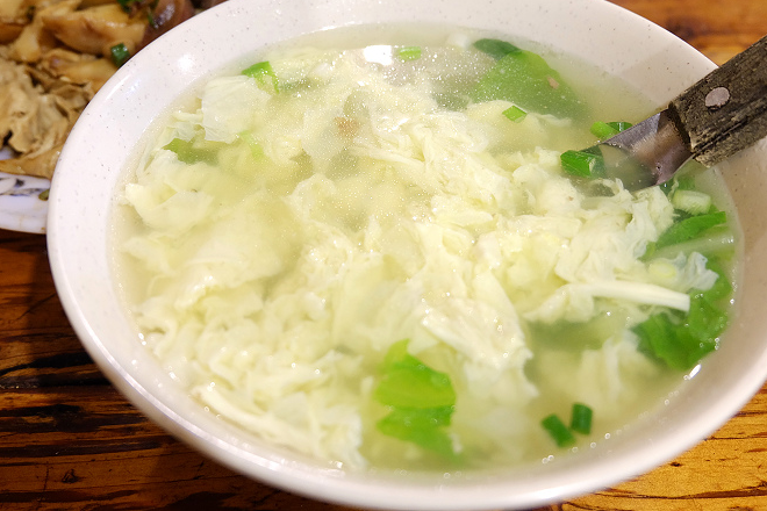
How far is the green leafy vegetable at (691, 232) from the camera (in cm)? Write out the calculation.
Opposite edges: (655, 243), (726, 217)
Physical size ~ 2.0 cm
Size in pixels = sqrt((726 - 655)**2 + (243 - 217)**2) = 76 px
Focal length ~ 780 px
Depth = focal length * physical size / size in pixels = 780 * 2.0 / 76 = 20.5 cm
